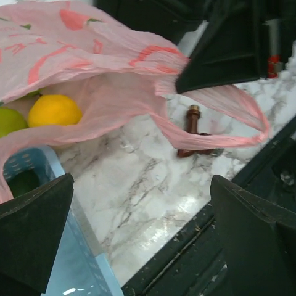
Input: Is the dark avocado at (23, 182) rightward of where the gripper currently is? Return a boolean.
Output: false
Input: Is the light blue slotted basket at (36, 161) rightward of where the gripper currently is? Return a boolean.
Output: false
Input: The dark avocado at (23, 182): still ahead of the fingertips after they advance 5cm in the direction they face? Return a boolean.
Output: true
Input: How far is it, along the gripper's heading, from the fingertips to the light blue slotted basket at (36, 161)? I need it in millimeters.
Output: The along-axis distance from the fingertips to the light blue slotted basket at (36, 161) works out to 102mm.
